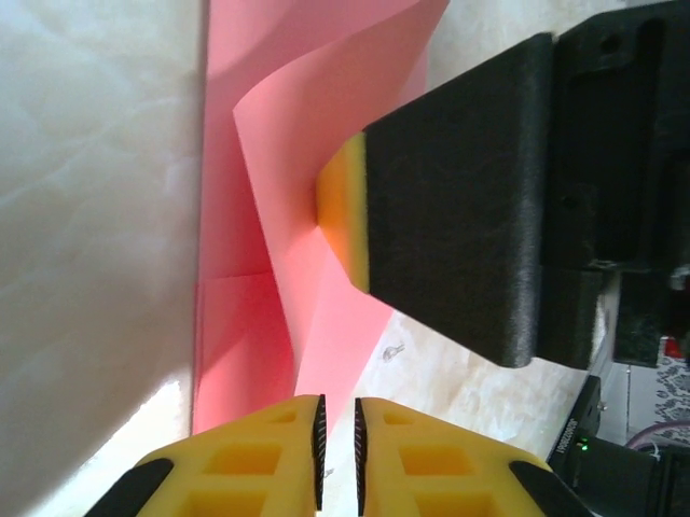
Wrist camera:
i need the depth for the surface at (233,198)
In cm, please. About 11.0 centimeters.
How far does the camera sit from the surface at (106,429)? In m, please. About 0.092 meters.
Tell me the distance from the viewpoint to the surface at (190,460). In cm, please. Close to 6.4 centimeters.
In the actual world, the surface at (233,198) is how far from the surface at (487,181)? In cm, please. About 6.4 centimeters apart.
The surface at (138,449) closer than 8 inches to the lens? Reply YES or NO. YES
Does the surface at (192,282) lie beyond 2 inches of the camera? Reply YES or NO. YES
